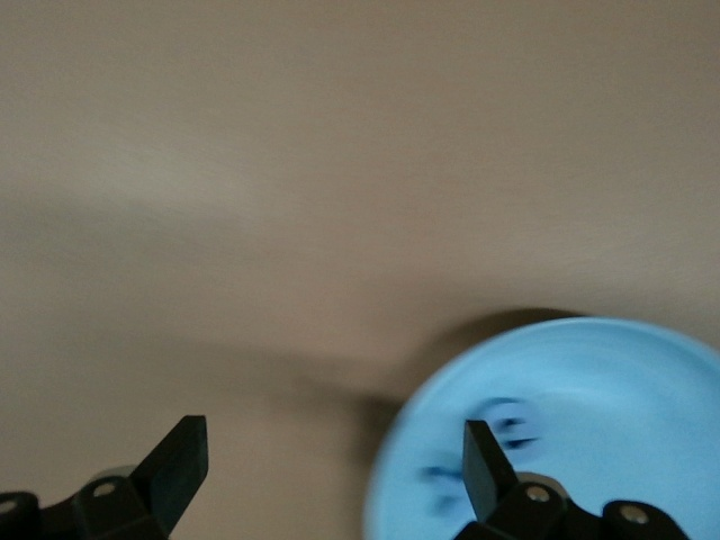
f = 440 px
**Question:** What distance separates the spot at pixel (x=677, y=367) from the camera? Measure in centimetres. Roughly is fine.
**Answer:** about 20 centimetres

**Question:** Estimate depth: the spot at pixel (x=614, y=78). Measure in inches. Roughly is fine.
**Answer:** about 8 inches

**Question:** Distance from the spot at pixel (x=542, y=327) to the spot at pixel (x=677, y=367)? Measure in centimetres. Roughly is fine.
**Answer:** about 7 centimetres

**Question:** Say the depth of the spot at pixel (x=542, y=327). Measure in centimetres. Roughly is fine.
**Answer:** about 19 centimetres

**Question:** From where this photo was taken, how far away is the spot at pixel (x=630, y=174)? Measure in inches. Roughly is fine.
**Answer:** about 9 inches

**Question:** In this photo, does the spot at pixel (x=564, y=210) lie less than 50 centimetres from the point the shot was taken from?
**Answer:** yes

